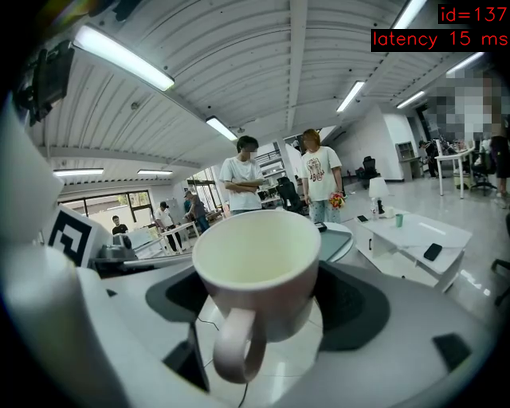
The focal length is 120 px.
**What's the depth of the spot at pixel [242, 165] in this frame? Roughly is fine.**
125 centimeters

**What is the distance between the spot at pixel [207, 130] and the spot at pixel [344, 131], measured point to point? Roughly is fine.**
563 centimeters

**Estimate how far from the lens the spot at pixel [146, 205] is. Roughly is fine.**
391 centimeters

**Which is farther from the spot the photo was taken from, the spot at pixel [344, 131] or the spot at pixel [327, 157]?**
the spot at pixel [344, 131]

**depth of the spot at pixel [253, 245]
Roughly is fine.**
8 centimeters

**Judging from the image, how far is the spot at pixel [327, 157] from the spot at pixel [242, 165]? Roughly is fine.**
99 centimeters

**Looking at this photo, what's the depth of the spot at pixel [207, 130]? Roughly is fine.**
263 centimeters

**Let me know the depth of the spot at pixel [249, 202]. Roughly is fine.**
122 centimeters

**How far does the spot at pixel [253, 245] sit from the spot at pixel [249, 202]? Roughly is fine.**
115 centimeters

